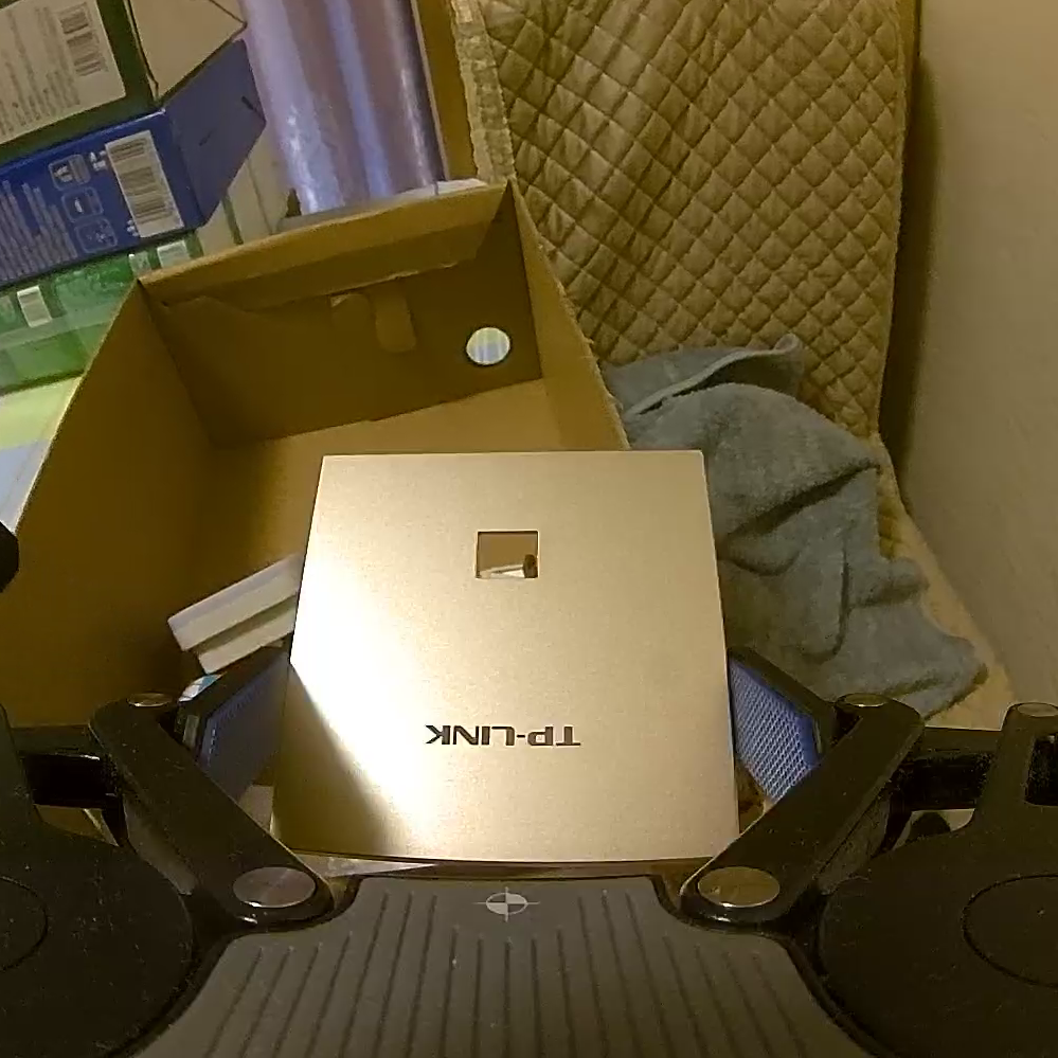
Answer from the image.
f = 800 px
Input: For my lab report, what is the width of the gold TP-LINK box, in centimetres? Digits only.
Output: 7.6
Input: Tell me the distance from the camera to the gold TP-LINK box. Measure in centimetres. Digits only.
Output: 13.3
